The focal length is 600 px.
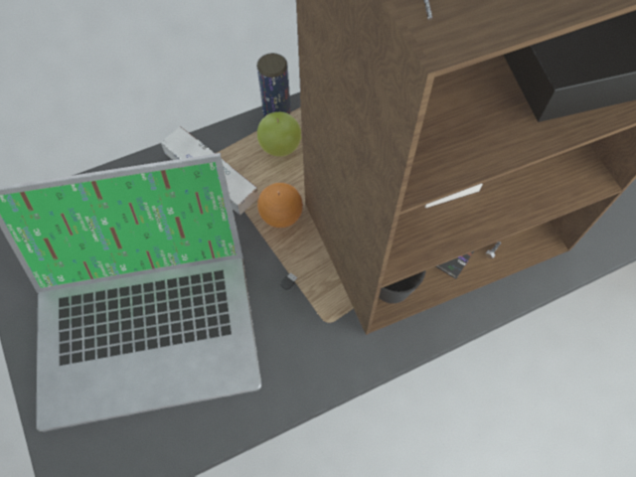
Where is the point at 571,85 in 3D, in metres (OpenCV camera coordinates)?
(0.250, -0.150, 0.590)

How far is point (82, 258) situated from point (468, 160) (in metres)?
0.628

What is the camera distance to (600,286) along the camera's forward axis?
183.3 centimetres

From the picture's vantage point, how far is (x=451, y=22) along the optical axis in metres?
0.427

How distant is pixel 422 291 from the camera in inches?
38.78

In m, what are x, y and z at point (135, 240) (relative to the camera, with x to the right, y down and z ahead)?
(-0.283, 0.004, 0.945)

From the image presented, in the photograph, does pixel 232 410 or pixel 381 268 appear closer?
pixel 381 268

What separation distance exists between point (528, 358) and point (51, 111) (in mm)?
1764

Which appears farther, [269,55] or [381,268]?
[269,55]

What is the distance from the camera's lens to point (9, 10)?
7.621 ft

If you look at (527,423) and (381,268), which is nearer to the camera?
(381,268)

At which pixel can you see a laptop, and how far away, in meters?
(132, 289), 0.981 meters

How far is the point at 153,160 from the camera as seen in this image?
1102 millimetres

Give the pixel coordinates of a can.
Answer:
[273, 83]

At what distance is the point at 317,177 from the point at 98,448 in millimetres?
507

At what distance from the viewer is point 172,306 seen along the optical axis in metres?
0.969

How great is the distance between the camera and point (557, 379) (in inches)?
67.40

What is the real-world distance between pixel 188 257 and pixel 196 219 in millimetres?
81

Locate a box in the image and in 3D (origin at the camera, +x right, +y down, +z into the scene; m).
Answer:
(600, 65), at (0.284, -0.174, 0.602)

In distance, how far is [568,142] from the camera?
625 mm
